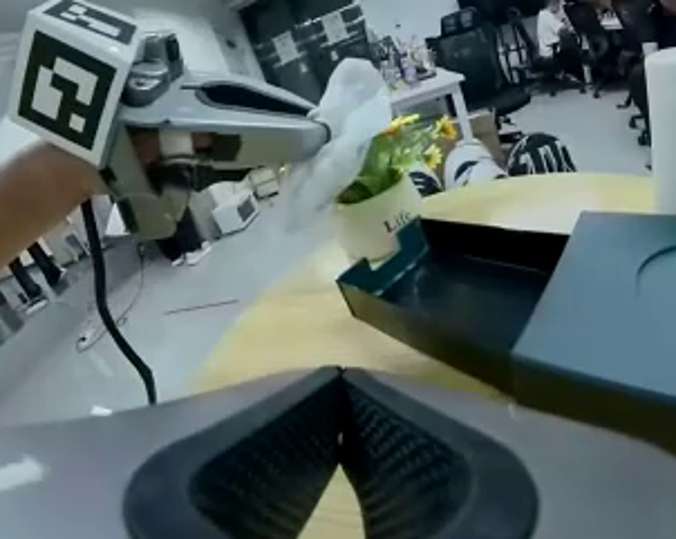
Input: Would the point at x=242, y=211 be more than 2 meters from the camera in this shot? Yes or no?
Output: yes
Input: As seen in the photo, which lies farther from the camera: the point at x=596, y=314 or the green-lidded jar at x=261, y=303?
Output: can't see any green-lidded jar
Input: the depth at the box at x=444, y=276?
Output: around 0.34 meters
Input: Order the point at x=549, y=164 and the point at x=596, y=59 by distance to the camera: which is closest?
Output: the point at x=549, y=164
